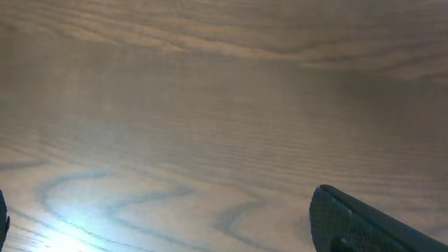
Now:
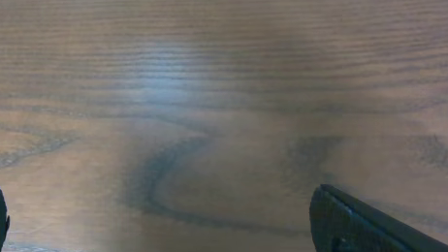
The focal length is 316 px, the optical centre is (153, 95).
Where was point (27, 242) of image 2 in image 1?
[170, 236]
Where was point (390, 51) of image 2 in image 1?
[376, 171]
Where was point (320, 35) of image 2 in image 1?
[337, 153]
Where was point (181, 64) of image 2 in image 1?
[253, 158]
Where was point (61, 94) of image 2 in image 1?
[187, 164]
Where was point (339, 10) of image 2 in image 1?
[355, 137]
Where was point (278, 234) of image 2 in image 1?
out of view
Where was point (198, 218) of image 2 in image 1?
[248, 241]
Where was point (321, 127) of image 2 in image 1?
hidden
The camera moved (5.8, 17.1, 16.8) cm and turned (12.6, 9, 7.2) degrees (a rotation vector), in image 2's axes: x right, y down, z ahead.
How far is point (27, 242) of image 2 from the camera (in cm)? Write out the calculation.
Match in image 1: (170, 236)
Lens distortion: small
Corrected for the turn = (170, 236) rotated by (-12.6, -9, -7.2) degrees = (144, 329)
Disparity in x = 144 - 27 = 117 px
Pixels from centre = 144 - 153 = -9 px
Depth = (focal length * move right - pixels from centre * move ahead) / disparity = (316 * 5.8 - (-9) * 16.8) / 117 = (1832.8 - (-151.2)) / 117 = 1984 / 117 = 17.0 cm
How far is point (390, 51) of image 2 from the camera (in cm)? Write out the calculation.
Match in image 1: (376, 171)
Lens distortion: small
Corrected for the turn = (376, 171) rotated by (-12.6, -9, -7.2) degrees = (332, 212)
Disparity in y = 212 - 51 = 161 px
Pixels from centre = 212 - 95 = 117 px
Depth = (focal length * move down - pixels from centre * move ahead) / disparity = (316 * 17.1 - 117 * 16.8) / 161 = (5403.6 - 1965.6) / 161 = 3438 / 161 = 21.4 cm
